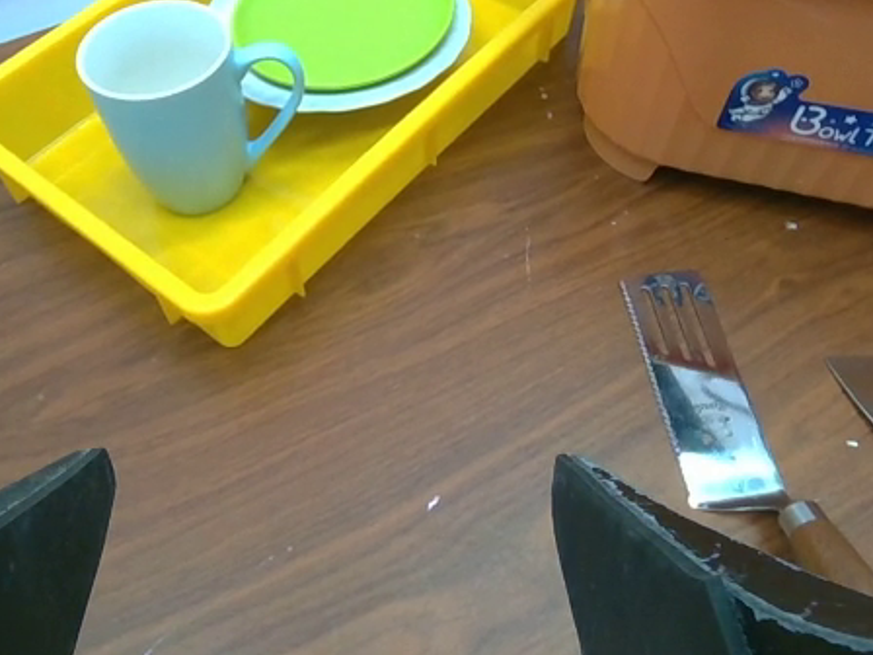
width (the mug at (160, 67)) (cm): 11.4
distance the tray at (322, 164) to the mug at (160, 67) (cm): 11.6
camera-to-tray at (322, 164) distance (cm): 49.0
